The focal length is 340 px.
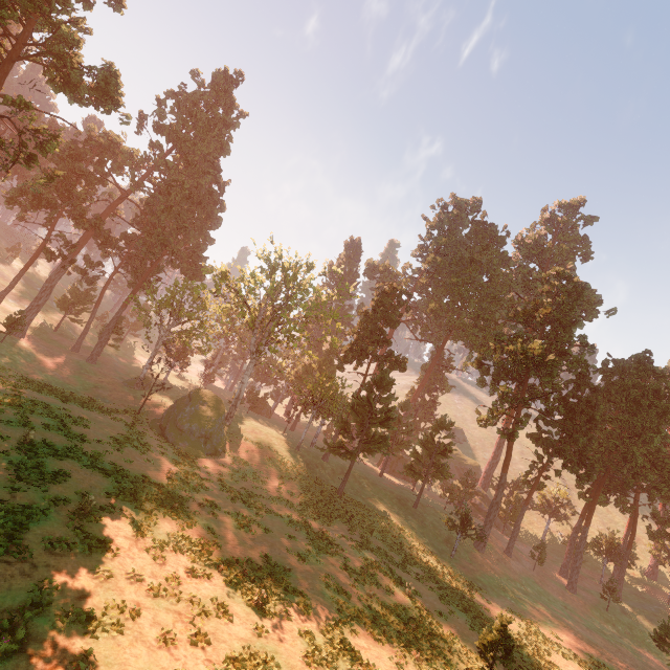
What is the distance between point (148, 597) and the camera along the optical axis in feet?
41.5

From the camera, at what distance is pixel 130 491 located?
18.7 metres

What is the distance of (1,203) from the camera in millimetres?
76625

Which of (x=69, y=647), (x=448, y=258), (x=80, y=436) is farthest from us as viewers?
(x=448, y=258)

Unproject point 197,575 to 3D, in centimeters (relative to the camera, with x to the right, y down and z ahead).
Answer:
(-625, 1090, 1520)

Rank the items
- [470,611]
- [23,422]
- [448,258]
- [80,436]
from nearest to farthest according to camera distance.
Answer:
1. [23,422]
2. [80,436]
3. [470,611]
4. [448,258]

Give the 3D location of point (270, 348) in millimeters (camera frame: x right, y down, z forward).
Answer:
(-7273, 1478, 37844)

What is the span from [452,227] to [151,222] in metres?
52.3

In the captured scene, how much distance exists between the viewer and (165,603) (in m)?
12.8

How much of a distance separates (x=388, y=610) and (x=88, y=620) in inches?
642

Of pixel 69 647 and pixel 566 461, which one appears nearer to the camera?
pixel 69 647

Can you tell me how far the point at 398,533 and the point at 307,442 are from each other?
61.5 feet

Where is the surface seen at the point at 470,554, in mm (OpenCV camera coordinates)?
(14404, 23303, 35594)

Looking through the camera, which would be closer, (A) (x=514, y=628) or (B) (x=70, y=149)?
(A) (x=514, y=628)

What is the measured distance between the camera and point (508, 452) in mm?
39062

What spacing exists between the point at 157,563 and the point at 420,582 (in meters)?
20.2

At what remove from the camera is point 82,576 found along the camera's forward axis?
1200cm

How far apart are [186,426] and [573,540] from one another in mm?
50707

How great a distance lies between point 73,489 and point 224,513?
29.7ft

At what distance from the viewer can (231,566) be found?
56.8 feet

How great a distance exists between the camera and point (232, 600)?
1490cm

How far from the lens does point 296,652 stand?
1362 cm

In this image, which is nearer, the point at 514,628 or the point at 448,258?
the point at 514,628
